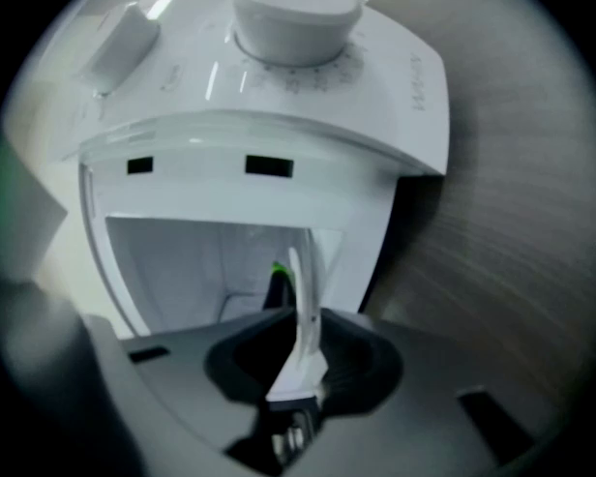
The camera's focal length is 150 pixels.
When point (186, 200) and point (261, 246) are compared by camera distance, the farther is point (261, 246).
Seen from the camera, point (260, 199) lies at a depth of 7.5 cm.
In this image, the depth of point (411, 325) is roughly 7.6 cm.
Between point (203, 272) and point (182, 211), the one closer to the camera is point (182, 211).
